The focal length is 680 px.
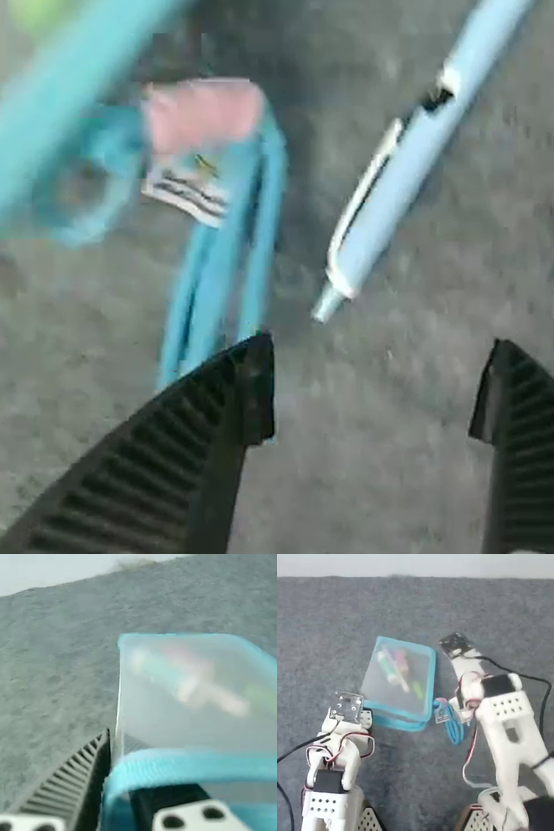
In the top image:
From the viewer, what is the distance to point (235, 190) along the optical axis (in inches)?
7.34

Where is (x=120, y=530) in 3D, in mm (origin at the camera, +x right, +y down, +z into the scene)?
(-19, 31, 87)

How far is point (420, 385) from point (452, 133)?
7.4 centimetres

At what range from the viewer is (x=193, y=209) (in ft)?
0.622

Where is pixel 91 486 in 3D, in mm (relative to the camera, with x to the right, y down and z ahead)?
(-24, 27, 94)

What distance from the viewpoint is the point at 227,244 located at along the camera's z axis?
0.189 m

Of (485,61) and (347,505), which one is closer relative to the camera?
(485,61)

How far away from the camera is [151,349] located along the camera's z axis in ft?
0.657

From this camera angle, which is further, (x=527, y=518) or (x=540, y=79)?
(x=540, y=79)

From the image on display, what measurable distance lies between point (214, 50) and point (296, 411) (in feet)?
0.343

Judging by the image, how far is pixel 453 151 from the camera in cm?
18.5

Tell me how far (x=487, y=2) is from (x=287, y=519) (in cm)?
16.1

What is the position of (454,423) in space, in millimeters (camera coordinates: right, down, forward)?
(53, 44, 203)

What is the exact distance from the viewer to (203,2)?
17.8cm

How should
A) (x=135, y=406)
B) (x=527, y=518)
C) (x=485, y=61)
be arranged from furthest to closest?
1. (x=135, y=406)
2. (x=485, y=61)
3. (x=527, y=518)

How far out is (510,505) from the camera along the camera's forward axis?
88 mm

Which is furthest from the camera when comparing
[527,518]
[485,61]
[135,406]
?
[135,406]

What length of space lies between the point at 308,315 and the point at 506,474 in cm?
10.7

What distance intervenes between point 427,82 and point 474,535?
138 mm

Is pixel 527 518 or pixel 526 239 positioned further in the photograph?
pixel 526 239

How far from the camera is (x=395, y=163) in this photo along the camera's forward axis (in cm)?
18.4

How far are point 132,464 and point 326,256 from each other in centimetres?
10.6

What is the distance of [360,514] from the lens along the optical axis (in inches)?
8.32
